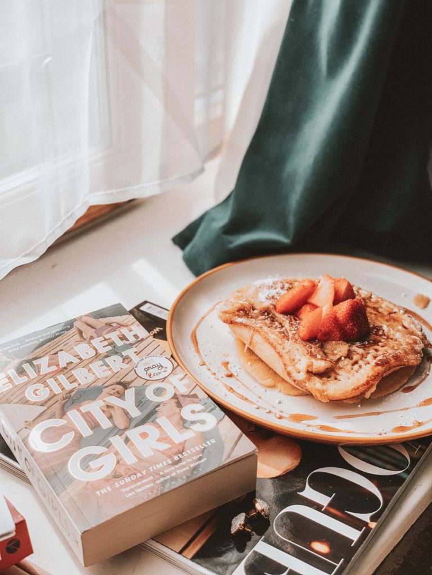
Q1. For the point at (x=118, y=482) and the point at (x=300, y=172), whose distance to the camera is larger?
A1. point at (x=300, y=172)

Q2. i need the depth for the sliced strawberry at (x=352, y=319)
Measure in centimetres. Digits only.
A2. 67.2

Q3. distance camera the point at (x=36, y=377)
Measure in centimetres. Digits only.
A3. 62.1

